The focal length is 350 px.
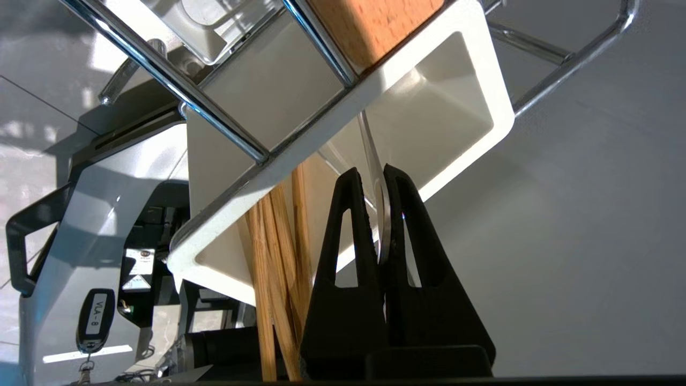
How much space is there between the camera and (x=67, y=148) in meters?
0.641

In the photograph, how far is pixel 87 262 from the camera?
1.646 ft

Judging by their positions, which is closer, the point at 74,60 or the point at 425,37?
the point at 425,37

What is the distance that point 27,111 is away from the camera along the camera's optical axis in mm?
596

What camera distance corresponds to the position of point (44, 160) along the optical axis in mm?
641

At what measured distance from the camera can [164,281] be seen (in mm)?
684

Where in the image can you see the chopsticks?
(279, 251)

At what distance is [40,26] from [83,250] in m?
0.360

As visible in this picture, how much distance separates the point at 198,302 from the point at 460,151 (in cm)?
61.2

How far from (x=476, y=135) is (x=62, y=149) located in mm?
743

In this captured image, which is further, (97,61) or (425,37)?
(97,61)

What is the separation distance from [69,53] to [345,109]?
0.659 meters

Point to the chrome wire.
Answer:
(214, 110)

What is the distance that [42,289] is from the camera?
510mm

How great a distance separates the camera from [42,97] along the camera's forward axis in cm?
59.2

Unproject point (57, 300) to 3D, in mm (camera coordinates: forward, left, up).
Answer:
(515, 419, -153)

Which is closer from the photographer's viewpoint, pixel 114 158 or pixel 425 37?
pixel 425 37

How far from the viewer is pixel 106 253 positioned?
50.3 centimetres

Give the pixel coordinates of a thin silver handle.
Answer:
[381, 225]

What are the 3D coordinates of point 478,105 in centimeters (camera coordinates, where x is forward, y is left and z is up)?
(16.6, -6.6, 4.3)
